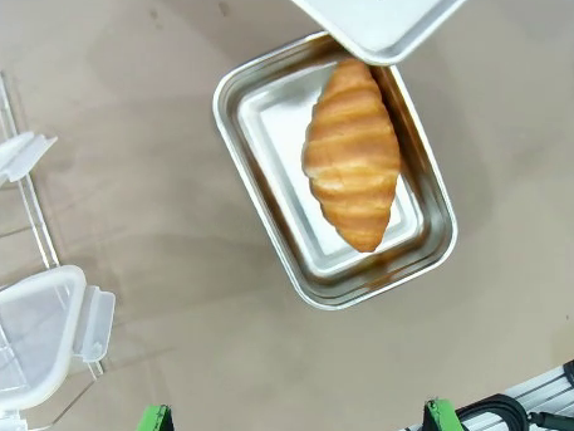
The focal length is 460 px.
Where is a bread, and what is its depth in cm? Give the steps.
Position in the image: (352, 160)
Edge pixels: (304, 146), (399, 163)
Size in the image = √((399 - 304)² + (163 - 146)²) = 97 px
Actual size ≈ 7.0 cm
Distance = focal length × actual size / size in the image = 460 × 7.0 / 97 = 33.2 cm
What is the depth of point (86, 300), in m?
0.311
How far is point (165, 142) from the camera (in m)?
0.349
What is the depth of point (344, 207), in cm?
33.1
